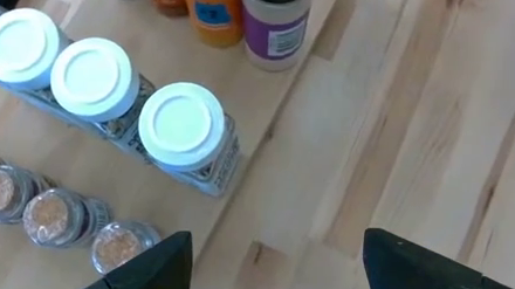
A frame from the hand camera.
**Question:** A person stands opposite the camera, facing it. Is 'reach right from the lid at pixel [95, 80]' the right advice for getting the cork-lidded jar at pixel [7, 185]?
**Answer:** yes

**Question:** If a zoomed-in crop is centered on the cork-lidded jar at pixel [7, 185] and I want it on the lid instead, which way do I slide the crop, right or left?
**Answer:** right

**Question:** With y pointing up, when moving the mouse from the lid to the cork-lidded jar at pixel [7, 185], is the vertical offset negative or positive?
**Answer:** negative

